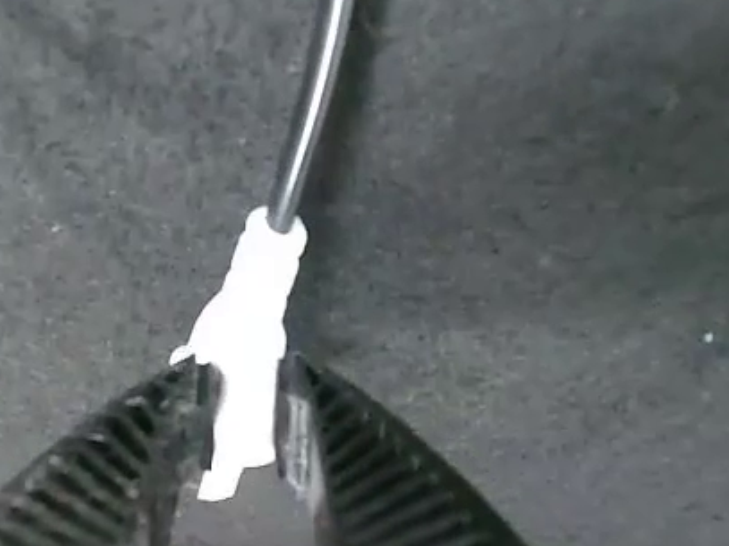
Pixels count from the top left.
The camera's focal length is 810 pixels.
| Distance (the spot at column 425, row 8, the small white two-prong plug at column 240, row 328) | 53 millimeters. |
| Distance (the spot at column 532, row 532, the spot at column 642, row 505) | 22 millimeters. |
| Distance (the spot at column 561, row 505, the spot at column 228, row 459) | 74 millimeters. |
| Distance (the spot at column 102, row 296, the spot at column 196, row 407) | 30 millimeters. |
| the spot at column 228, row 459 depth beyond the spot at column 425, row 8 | 27 millimeters. |
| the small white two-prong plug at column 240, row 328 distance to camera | 123 millimeters. |
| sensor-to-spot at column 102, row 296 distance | 133 millimeters. |
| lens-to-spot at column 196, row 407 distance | 117 millimeters. |
